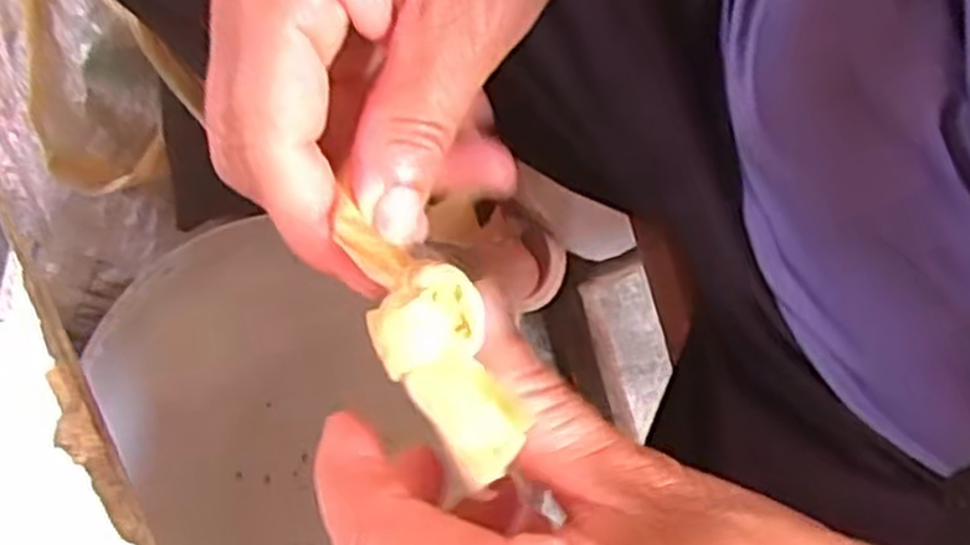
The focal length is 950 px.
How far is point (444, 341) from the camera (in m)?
0.180
